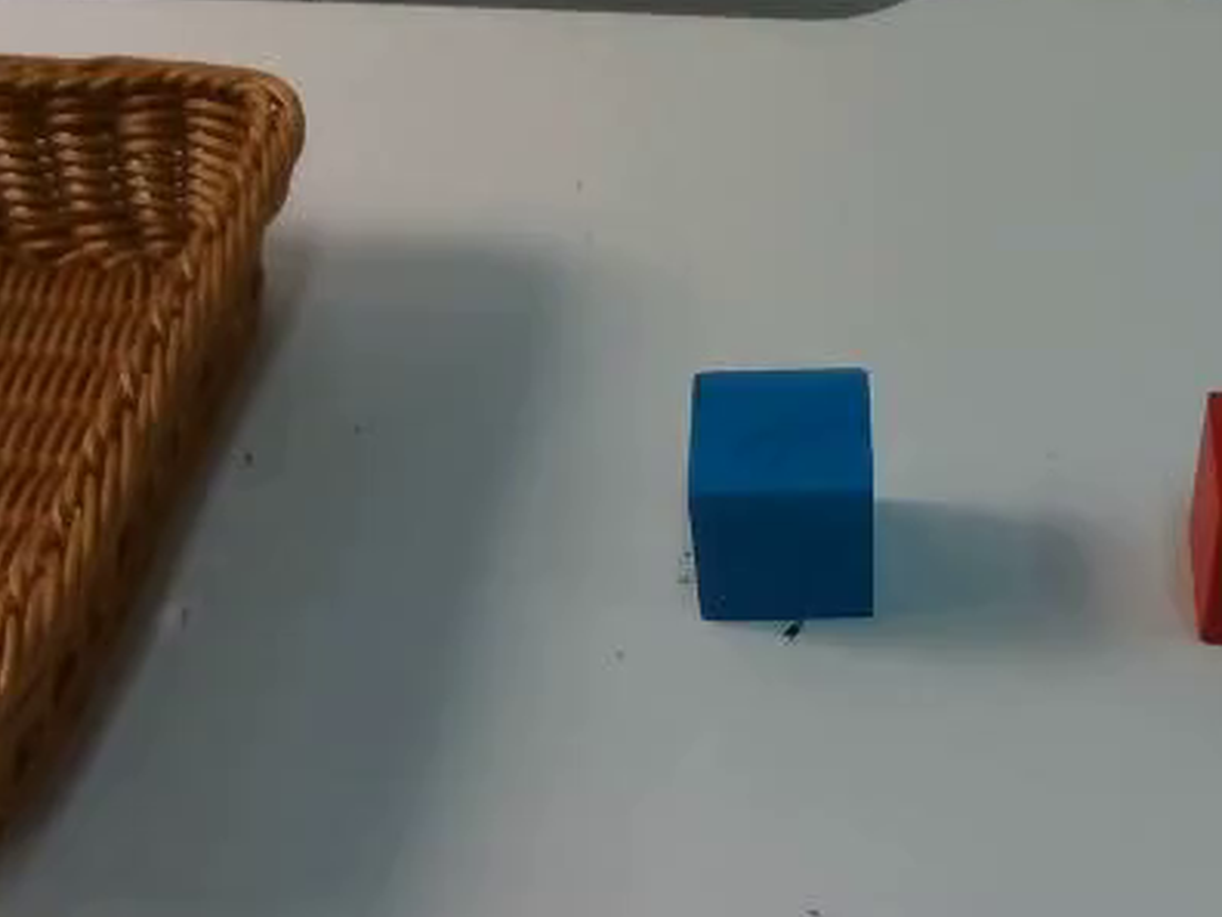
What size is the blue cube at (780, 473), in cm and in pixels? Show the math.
True span ≈ 6.8 cm
Edge pixels: (780, 372), (780, 619)
Span in the image = 619 − 372 = 247 px
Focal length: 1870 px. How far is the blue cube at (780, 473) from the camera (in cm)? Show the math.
Distance = focal length × true span / span in the image = 1870 × 6.8 / 247 = 51.5 cm
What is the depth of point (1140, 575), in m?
0.54
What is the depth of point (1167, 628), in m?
0.52
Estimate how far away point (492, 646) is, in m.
0.52
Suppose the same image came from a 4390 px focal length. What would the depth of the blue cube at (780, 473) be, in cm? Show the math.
Distance = focal length × true span / span in the image = 4390 × 6.8 / 247 = 120.9 cm
